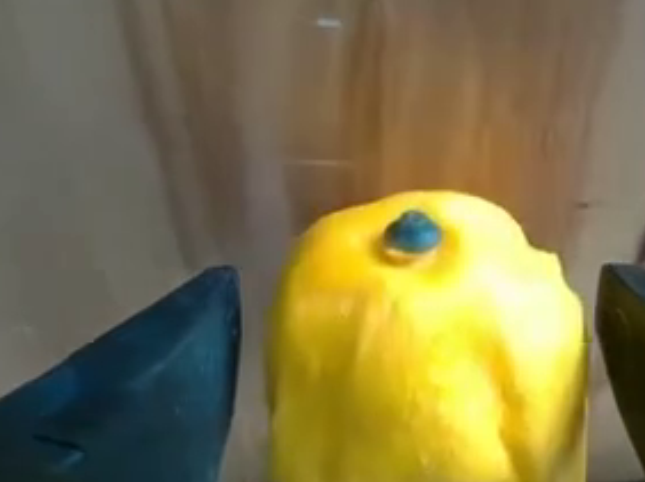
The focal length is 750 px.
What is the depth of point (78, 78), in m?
0.095
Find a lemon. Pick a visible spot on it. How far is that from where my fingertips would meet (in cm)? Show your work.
Where the fingertips would meet: pixel (436, 298), depth ≈ 10.9 cm
Lemon: pixel (428, 339), depth ≈ 8.7 cm
Ahead = object depth - fingertip depth = 8.7 - 10.9 = -2.2 cm
Right of the fingertips ≈ -0.3 cm
Down from the fingertips ≈ 0.1 cm
Total distance = √(ahead² + right² + down²) = √((-2.2)² + (-0.3)² + 0.1²) = 2.2 cm
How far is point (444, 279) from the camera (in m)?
0.089
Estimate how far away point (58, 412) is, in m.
0.063
